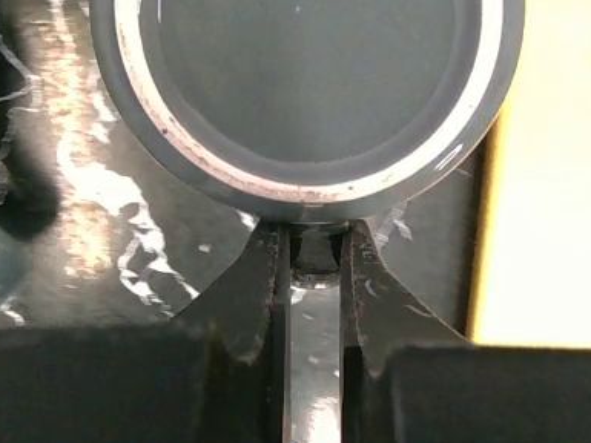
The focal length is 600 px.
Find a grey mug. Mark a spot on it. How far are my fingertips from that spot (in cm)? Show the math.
Where the fingertips would meet: at (321, 229), depth ~ 14.9 cm
Grey mug: at (304, 8), depth ~ 10.8 cm
Ahead = object depth - fingertip depth = 10.8 - 14.9 = -4.1 cm
Right of the fingertips ~ -0.2 cm
Down from the fingertips ~ -4.5 cm
Total distance = sqrt(ahead**2 + right**2 + down**2) = sqrt((-4.1)**2 + (-0.2)**2 + (-4.5)**2) = 6.1 cm
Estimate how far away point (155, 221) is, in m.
0.224
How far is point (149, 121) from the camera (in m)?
0.111
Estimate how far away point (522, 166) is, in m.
0.248
